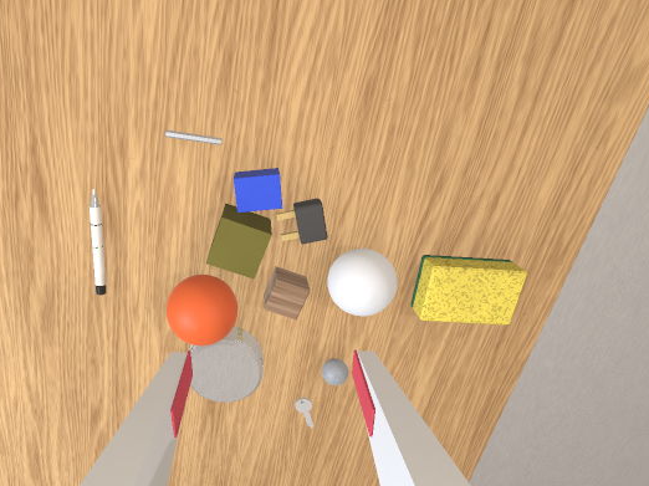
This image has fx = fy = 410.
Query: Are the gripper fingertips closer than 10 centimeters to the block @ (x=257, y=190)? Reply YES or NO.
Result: NO.
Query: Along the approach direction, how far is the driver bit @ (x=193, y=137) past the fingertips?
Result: 24.8 centimeters.
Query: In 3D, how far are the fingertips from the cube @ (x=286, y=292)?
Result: 23.6 centimeters.
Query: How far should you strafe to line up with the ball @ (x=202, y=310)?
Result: 6.2 centimeters to the left.
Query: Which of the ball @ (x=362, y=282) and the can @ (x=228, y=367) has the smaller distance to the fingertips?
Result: The ball.
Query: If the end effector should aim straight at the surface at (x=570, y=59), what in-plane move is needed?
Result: 26.2 centimeters to the right and 12.6 centimeters up.
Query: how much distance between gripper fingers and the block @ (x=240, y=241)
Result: 21.0 centimeters.
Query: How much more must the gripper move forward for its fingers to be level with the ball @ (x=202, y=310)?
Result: 18.6 centimeters.
